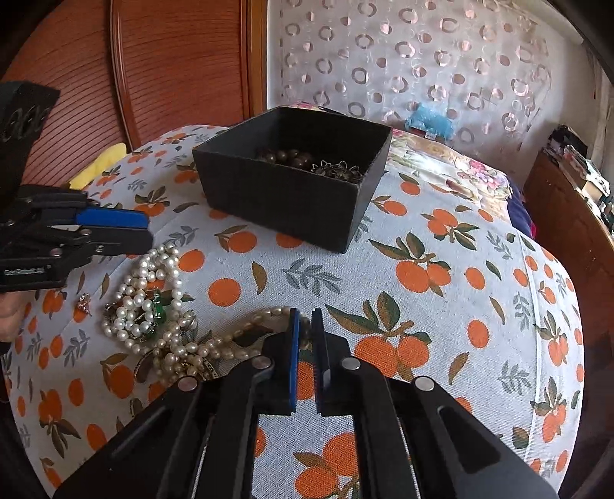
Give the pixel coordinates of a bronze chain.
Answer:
(337, 170)

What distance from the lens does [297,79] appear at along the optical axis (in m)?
1.67

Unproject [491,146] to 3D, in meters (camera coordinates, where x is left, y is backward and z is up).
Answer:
(-1.462, -1.271, 0.882)

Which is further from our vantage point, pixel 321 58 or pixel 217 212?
pixel 321 58

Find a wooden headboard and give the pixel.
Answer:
(153, 68)

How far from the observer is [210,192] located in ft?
0.58

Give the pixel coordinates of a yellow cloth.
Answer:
(102,163)

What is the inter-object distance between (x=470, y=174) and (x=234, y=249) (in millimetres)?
1191

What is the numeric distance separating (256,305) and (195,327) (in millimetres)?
39

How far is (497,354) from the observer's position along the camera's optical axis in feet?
0.36

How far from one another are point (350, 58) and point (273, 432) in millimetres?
2138

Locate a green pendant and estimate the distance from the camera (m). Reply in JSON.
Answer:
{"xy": [157, 307], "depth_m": 0.126}

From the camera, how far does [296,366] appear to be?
0.08 meters

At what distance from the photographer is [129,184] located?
0.753 feet

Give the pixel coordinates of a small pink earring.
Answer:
[82, 303]

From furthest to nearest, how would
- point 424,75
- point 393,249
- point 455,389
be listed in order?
1. point 424,75
2. point 393,249
3. point 455,389

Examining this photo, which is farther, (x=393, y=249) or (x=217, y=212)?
(x=217, y=212)

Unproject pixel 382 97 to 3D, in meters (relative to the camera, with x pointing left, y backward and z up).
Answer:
(-0.617, -1.505, 1.298)

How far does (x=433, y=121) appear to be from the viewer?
1402 mm

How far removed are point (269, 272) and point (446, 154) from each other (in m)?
1.23

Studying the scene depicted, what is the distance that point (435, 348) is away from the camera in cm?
11.8

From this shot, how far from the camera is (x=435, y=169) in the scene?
2.845 feet

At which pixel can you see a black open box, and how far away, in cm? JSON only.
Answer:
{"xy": [284, 199], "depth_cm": 14.6}
